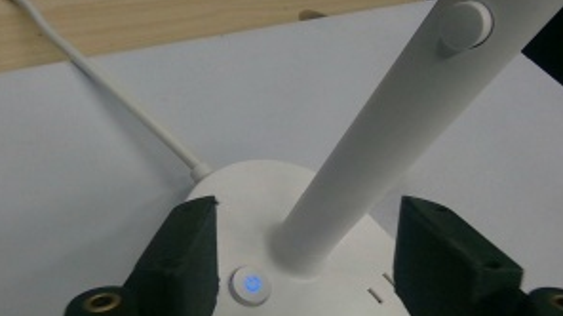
**Question:** Tell me the distance from the viewpoint to the small round button at (248,284). I need it in centimeters. Tell me briefly.
**Answer:** The small round button at (248,284) sits 15.5 cm from the camera.

**Question:** open gripper how much for the small round button at (248,284)? I need it in centimeters. Tell me briefly.
**Answer:** The small round button at (248,284) is roughly 1.6 cm across.

